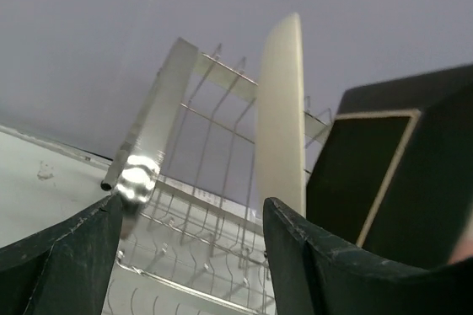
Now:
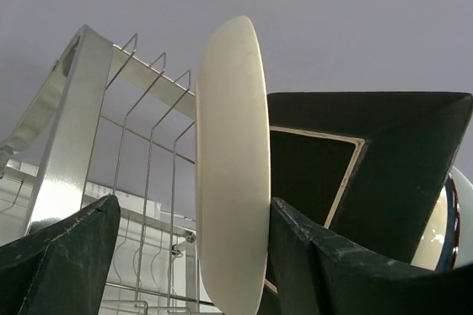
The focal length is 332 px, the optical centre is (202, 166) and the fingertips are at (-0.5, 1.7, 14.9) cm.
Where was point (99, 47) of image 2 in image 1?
[186, 52]
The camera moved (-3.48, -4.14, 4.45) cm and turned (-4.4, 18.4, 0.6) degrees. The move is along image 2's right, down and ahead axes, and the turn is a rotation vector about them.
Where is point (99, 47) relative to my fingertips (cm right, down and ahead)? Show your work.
Same point in image 1: (186, 52)
Lens distortion: small
Without the rotation = (186, 52) rotated by (4.4, -18.4, -0.6) degrees = (70, 14)
Shift in y = 14 - 47 = -33 px
Pixels from centre = 14 - 166 = -152 px
Depth = (focal length × move down - pixels from centre × move ahead) / shift = (332 × (-4.14) - (-152) × 4.45) / (-33) = (-1374.48 - (-676.4)) / (-33) = -698.08 / (-33) = 21.2 cm
Right of the camera = (x - centre x) × depth / focal length = (99 - 202) × 21.2 / 332 = -6.6 cm
Down from the camera = (y - centre y) × depth / focal length = (47 - 166) × 21.2 / 332 = -7.6 cm
Offset = (right, down, depth) - fingertips = (-6.6, -7.6, 21.2) - (-0.5, 1.7, 14.9) = (-6.1, -9.3, 6.3) cm
Would closing now pinch that exact spot? no
